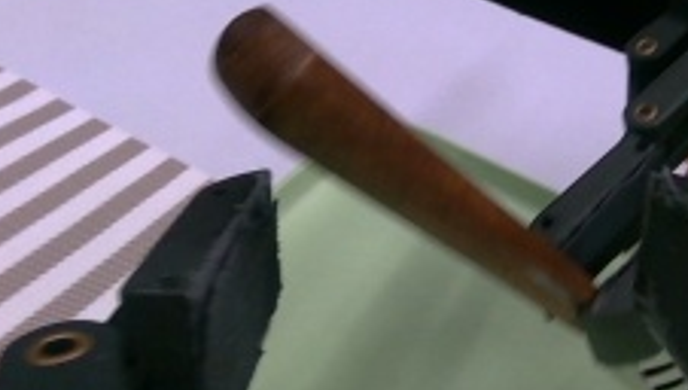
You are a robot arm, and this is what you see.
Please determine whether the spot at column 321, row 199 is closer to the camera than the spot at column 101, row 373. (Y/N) N
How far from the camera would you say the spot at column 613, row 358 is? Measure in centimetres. approximately 13.2 centimeters
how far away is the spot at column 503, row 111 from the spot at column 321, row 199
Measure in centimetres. approximately 14.4 centimeters
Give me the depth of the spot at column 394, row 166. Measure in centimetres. approximately 8.6 centimeters
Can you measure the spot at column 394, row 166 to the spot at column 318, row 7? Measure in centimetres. approximately 38.2 centimeters
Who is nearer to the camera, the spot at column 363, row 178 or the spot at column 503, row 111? the spot at column 363, row 178
